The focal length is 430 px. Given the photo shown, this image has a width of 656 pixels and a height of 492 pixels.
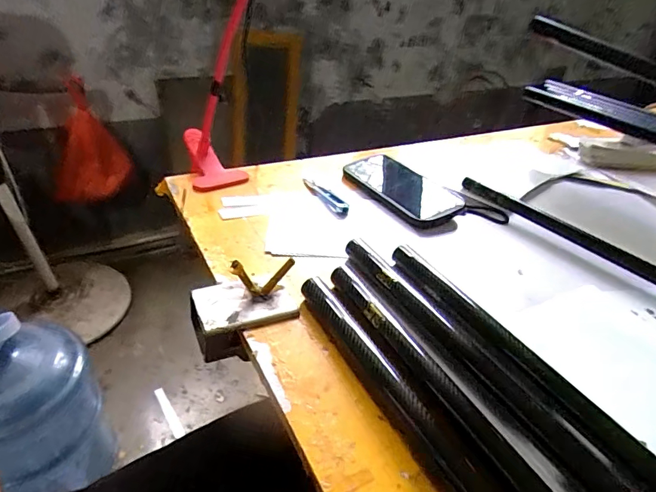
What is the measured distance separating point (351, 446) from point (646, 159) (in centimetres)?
68.6

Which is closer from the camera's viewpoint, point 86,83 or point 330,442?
point 330,442

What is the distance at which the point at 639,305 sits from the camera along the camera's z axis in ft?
1.406

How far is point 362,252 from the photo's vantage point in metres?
0.435

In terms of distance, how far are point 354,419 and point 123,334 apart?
1.153m

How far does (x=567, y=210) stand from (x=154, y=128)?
4.201ft

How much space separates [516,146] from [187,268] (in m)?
1.165

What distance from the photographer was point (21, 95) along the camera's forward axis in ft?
3.817

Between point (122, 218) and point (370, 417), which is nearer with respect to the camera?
point (370, 417)

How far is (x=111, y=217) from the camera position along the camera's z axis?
4.994ft

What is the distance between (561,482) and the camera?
0.274 metres

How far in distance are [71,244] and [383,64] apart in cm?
137.1

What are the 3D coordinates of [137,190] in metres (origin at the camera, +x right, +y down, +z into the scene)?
(-0.669, -0.193, 1.494)

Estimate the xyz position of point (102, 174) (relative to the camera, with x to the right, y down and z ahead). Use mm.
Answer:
(-708, -226, 1335)

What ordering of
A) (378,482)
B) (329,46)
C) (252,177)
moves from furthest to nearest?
(329,46) → (252,177) → (378,482)

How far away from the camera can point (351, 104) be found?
6.100ft

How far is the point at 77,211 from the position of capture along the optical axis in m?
1.499

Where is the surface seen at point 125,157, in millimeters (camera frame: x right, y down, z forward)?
(-653, -283, 1370)

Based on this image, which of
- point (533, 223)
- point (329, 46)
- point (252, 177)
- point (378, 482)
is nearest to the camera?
point (378, 482)

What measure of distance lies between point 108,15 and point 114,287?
0.809m

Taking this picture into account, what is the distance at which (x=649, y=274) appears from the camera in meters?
0.449

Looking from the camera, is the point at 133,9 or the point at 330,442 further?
the point at 133,9

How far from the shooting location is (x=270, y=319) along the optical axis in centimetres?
36.1
